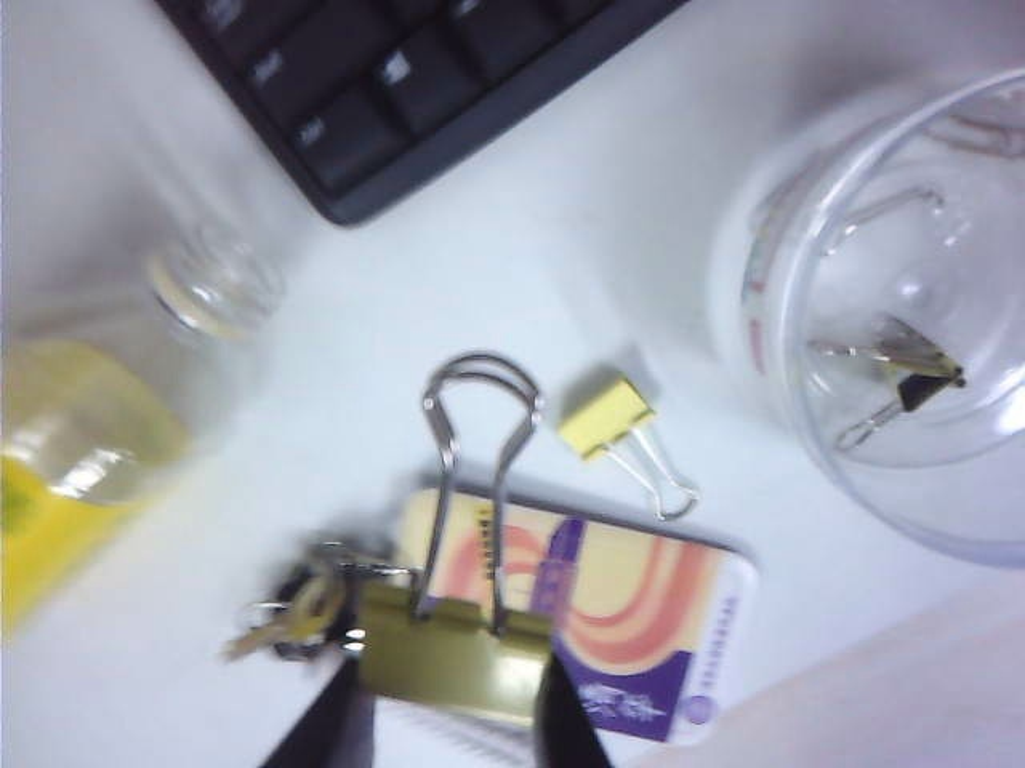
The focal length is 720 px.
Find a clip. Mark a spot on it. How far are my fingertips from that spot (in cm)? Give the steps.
Where the fingertips would meet: pixel (455, 677), depth: about 9.5 cm
Clip: pixel (617, 415), depth: about 21.4 cm
Forward = object depth - fingertip depth = 21.4 - 9.5 = 11.9 cm
Right of the fingertips: about 3.6 cm
Down from the fingertips: about -2.9 cm
Distance = sqrt(forward^2 + right^2 + down^2) = sqrt(11.9^2 + 3.6^2 + (-2.9)^2) = 12.8 cm
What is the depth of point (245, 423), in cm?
23.4
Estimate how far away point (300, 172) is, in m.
0.20
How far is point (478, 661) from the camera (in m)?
0.09
